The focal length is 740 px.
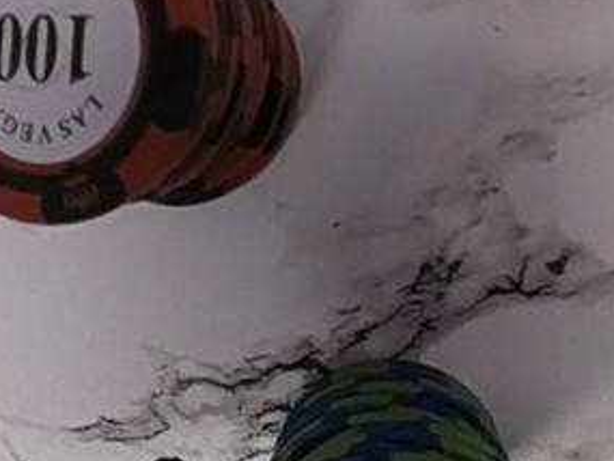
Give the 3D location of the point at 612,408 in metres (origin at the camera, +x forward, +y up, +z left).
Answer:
(0.123, -0.033, -0.053)

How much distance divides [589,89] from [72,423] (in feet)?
0.38

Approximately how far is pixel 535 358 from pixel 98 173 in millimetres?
81

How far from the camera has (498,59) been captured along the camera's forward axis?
116 millimetres

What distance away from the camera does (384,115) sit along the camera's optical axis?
12.1 cm

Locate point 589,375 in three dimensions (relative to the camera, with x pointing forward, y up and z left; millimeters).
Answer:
(123, -27, -49)

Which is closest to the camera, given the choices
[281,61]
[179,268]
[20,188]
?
[20,188]

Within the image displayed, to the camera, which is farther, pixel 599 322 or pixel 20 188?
pixel 599 322

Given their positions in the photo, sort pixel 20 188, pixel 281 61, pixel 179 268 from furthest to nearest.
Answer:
pixel 179 268 → pixel 281 61 → pixel 20 188

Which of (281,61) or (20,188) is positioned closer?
(20,188)

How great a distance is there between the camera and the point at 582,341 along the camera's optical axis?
12.2 centimetres

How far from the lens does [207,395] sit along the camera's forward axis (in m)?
0.14

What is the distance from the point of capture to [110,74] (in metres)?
0.08

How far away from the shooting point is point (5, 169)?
0.08 m

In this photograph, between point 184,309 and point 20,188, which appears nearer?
point 20,188

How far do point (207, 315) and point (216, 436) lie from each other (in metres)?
0.02

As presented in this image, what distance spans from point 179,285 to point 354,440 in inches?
1.87

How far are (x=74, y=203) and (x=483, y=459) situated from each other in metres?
0.06

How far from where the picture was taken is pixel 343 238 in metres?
0.13

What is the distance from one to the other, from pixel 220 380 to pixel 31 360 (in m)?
0.04

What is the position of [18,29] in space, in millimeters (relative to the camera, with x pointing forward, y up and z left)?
(79, 22, 34)

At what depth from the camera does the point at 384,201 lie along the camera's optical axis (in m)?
0.12

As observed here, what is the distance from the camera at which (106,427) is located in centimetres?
14.1
